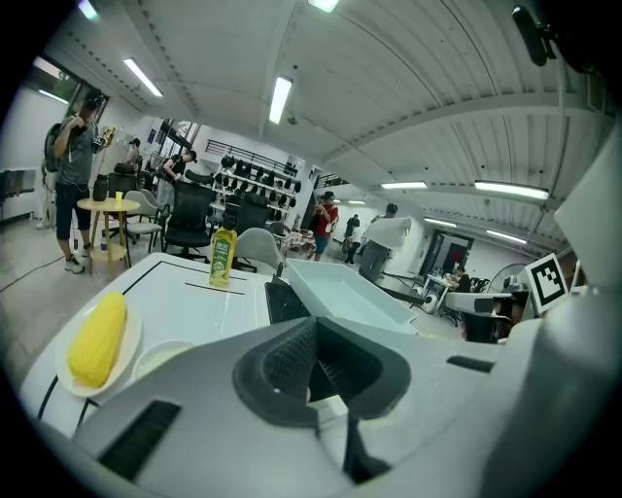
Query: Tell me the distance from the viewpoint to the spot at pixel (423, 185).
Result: 251.2 cm
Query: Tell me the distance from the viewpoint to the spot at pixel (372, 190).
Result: 439.6 cm
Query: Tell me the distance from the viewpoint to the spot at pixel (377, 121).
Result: 175.9 cm
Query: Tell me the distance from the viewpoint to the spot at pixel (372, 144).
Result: 223.7 cm
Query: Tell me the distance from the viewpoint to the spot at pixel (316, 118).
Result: 215.5 cm
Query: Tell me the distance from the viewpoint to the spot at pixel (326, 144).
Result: 308.7 cm
